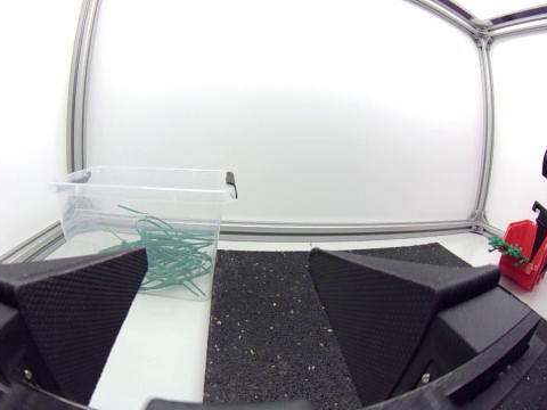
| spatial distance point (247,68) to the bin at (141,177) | 13 inches |
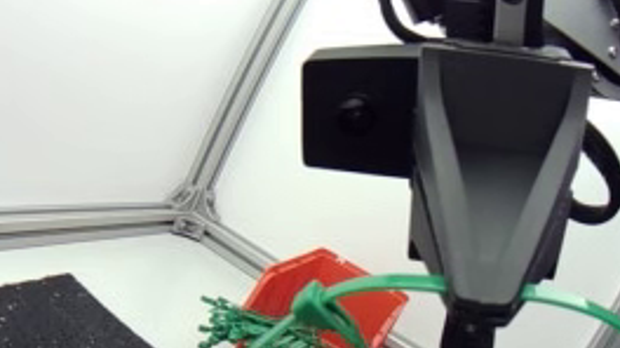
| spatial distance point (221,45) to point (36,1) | 15 inches |
